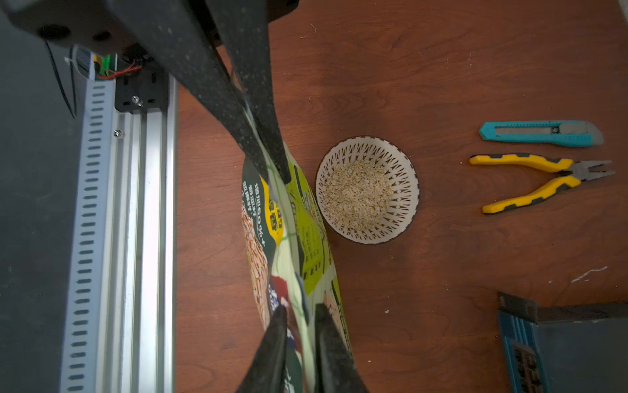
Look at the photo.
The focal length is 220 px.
Along the approach direction, how far must the gripper still advance to reach the teal utility knife located at 563,133? Tell me briefly. 0.246 m ahead.
Along the approach direction, how far must the gripper still advance to reach the white lattice bowl located at 374,149? Tell me briefly. 0.203 m ahead.
how much left or right till im lined up with the teal utility knife located at 563,133
Tell me briefly. For the teal utility knife located at 563,133: 0.358 m right.
how much up/down does the arm need to go, in the tool frame, to face the white lattice bowl located at 374,149 straight on
Answer in a sentence. That's 0.012 m up, gripper frame.
